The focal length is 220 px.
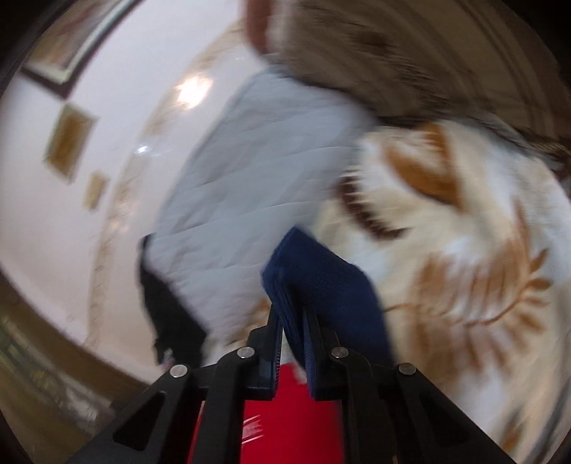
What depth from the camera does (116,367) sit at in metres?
0.96

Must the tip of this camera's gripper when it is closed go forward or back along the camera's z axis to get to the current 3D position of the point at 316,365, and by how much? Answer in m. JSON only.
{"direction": "back", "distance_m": 0.059}

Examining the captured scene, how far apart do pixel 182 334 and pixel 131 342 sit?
2.837 ft

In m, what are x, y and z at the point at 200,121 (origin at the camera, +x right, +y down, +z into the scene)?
(-0.316, -0.461, 0.633)

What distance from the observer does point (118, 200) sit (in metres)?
0.68

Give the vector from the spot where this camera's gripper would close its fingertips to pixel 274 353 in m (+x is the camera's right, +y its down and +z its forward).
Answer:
(-0.007, 0.003, -0.049)

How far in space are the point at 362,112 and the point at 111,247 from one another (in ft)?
3.48

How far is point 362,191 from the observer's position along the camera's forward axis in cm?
28.2

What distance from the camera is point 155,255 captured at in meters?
0.48

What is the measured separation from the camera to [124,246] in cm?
76.8

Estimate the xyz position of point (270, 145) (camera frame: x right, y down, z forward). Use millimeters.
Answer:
(-36, -200, 378)

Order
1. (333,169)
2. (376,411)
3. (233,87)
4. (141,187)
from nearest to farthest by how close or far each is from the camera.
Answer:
(376,411) < (333,169) < (233,87) < (141,187)

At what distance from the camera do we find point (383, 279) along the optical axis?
0.22 m

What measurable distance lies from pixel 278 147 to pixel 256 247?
187mm

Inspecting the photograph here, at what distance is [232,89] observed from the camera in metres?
0.60

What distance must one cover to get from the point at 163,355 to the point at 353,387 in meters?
1.07

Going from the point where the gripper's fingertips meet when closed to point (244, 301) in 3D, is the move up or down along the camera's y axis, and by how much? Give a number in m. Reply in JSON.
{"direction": "down", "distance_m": 0.051}

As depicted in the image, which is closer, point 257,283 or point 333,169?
point 333,169

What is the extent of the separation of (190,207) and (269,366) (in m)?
0.44

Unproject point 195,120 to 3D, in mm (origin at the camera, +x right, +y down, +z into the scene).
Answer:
(-336, -465, 628)

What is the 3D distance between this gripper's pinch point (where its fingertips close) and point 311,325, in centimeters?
3.9

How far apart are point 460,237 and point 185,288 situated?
1.594 ft

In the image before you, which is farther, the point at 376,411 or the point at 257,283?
the point at 257,283

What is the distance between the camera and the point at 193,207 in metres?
0.43

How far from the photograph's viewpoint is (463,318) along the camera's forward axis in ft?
0.42

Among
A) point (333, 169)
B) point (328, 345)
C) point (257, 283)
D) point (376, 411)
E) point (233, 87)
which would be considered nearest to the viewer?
point (376, 411)

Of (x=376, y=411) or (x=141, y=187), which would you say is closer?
(x=376, y=411)
